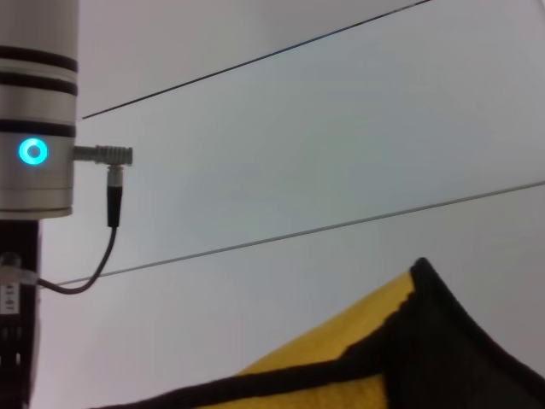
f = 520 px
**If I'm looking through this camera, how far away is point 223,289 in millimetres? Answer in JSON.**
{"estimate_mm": 657}

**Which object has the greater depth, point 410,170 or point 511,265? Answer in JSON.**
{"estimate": "point 410,170"}

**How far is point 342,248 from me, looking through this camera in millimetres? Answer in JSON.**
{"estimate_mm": 629}

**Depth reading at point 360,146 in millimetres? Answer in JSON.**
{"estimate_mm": 696}

